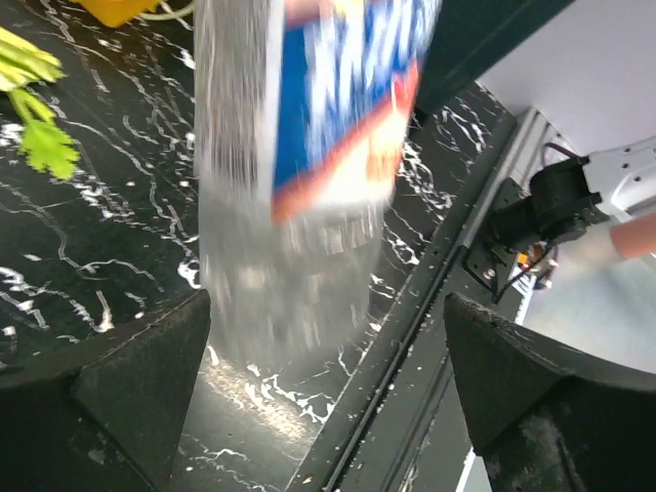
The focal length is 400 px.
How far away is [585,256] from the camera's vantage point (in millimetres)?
656

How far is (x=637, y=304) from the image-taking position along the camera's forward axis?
676 millimetres

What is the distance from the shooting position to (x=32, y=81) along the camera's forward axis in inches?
14.17

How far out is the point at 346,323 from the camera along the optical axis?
428mm

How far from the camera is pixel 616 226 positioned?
2.329 ft

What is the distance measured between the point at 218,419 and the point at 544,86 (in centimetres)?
74.4

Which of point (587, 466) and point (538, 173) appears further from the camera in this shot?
point (538, 173)

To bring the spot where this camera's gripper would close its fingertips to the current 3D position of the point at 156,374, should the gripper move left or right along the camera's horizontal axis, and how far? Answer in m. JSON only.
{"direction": "left", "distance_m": 0.044}

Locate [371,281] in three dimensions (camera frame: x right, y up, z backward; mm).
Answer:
(48, -36, -460)

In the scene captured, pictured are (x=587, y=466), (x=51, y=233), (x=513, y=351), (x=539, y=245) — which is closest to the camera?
(x=587, y=466)

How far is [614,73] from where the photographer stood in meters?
0.643

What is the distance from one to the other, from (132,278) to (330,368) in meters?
0.206

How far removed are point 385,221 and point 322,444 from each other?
26.2 cm

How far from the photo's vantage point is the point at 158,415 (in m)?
0.106

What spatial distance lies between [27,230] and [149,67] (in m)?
0.212

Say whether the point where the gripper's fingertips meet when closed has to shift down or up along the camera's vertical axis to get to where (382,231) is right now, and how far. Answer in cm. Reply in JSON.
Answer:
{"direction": "up", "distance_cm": 4.2}

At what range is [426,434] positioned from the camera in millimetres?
423

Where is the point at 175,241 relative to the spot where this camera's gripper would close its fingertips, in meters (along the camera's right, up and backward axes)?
(-0.143, 0.027, -0.228)

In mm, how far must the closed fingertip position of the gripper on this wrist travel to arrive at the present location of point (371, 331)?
301

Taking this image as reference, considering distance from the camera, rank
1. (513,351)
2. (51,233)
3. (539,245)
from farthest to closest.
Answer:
(539,245) > (51,233) > (513,351)

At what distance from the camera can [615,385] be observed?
0.207ft

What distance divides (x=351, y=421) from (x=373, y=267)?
0.556 feet

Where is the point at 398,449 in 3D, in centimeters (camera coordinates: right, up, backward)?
(7.0, -20.4, -40.6)

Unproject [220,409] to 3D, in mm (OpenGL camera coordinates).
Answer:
(-95, -139, -347)

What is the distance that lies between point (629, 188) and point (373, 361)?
1.065 feet

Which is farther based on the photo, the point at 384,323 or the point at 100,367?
the point at 384,323
